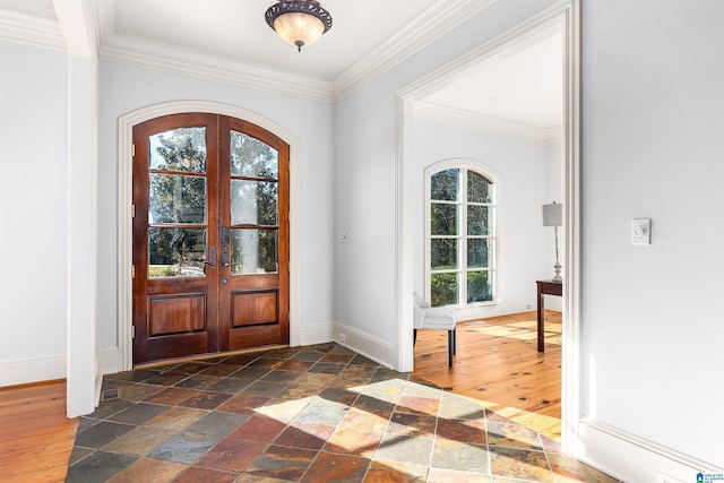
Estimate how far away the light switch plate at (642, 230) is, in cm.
203.9
